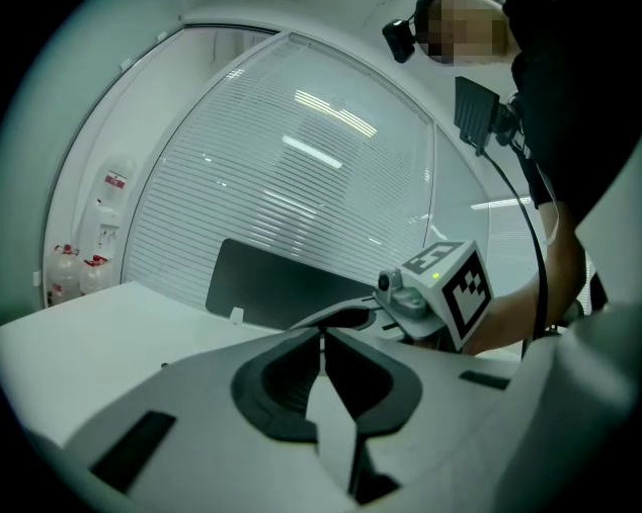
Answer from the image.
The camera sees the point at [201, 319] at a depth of 358 millimeters.
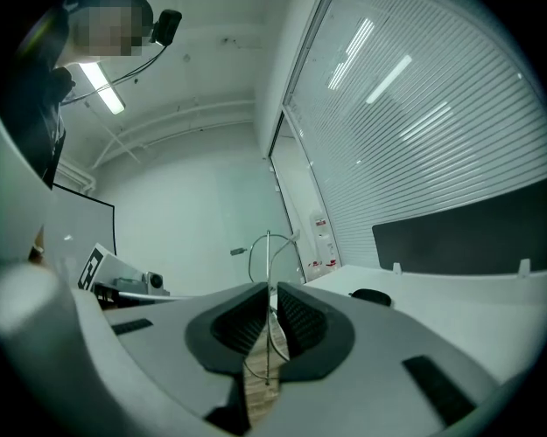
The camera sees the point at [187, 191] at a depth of 1728 millimeters.
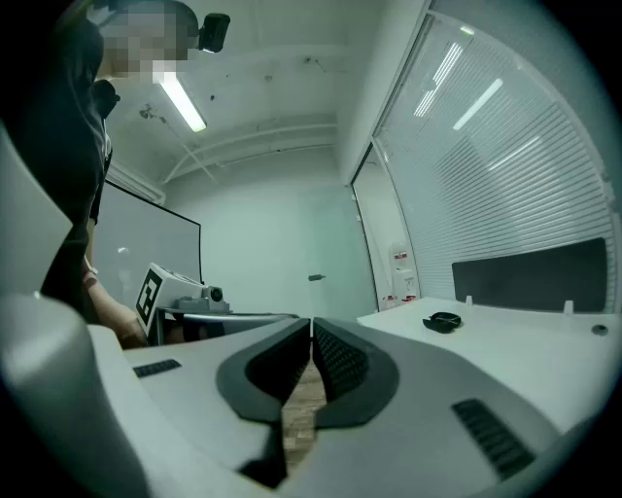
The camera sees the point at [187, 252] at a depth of 1045 millimeters.
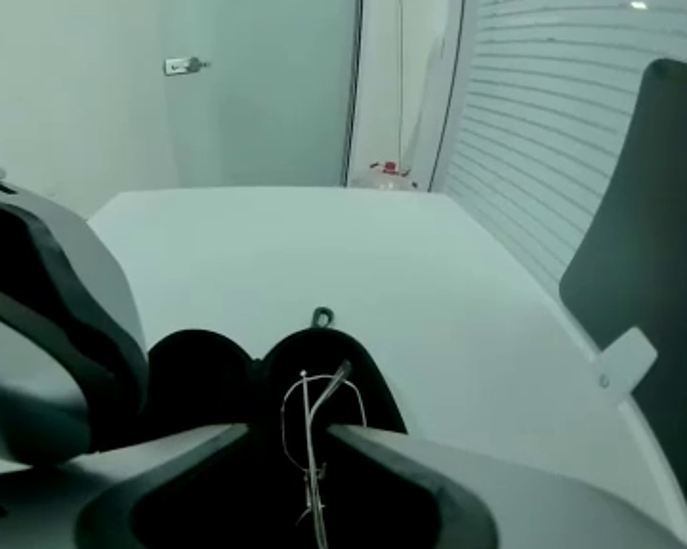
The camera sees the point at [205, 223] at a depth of 330 millimeters.
